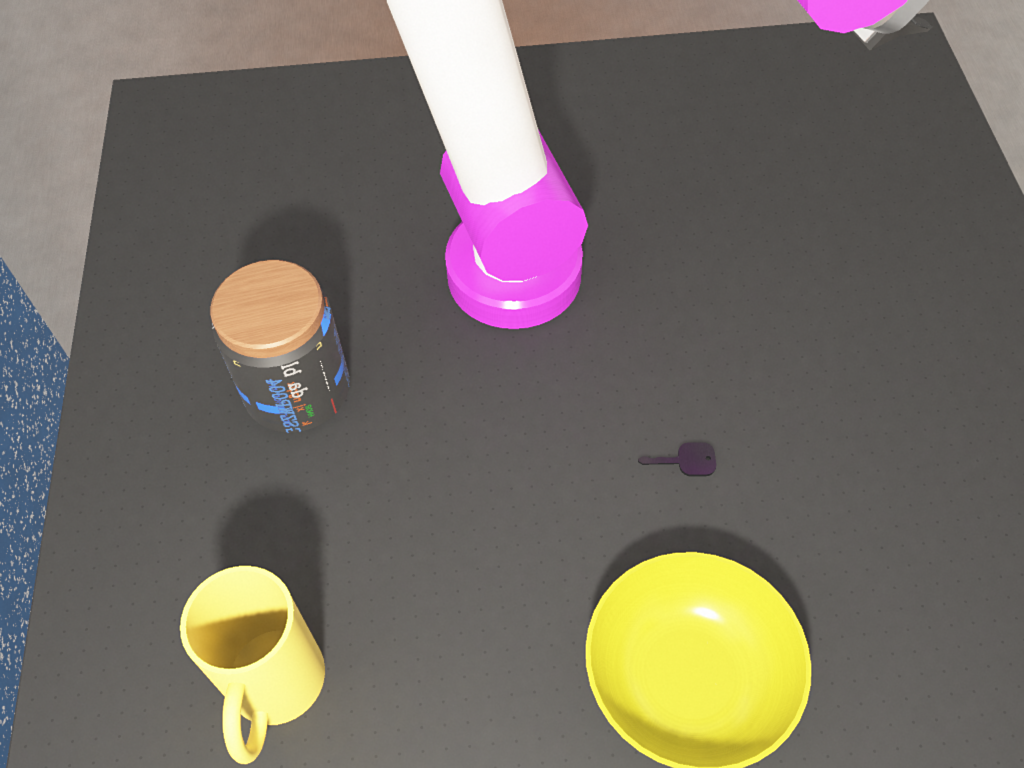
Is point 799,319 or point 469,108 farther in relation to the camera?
point 799,319

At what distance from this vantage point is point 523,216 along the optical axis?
2.474 ft

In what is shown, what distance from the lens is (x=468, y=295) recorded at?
839 millimetres

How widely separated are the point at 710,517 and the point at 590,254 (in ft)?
0.861

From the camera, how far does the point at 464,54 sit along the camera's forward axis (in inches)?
24.96

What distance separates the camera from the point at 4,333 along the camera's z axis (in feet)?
4.056

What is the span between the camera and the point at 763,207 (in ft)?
3.037

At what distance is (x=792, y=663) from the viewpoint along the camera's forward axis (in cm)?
67.5

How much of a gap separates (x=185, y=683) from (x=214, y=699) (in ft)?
0.079

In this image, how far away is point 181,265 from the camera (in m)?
0.902

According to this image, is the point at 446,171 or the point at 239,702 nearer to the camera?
the point at 239,702

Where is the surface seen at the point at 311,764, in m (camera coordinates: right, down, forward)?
(-0.130, 0.247, 0.675)

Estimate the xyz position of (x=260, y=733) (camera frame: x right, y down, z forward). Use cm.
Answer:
(-15.9, 22.1, 65.6)

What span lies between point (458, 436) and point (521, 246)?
15.4cm

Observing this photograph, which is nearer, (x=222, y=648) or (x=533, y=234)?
(x=222, y=648)

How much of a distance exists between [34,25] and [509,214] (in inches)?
84.23

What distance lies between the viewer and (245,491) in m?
0.783
